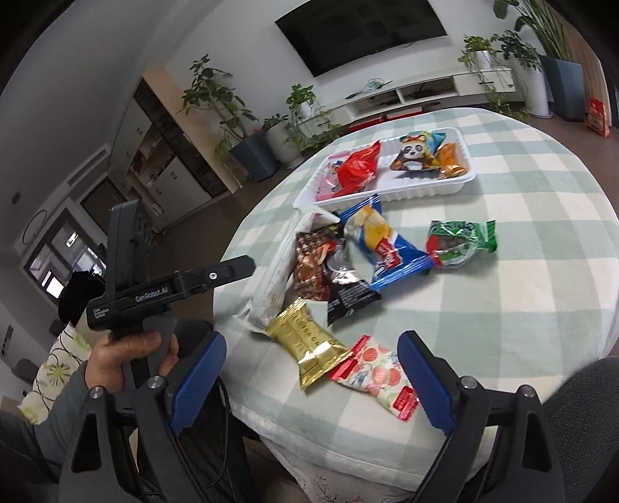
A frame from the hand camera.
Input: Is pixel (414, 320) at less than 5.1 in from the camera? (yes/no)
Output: no
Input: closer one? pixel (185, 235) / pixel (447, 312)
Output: pixel (447, 312)
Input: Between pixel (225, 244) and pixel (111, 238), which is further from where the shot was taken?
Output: pixel (225, 244)
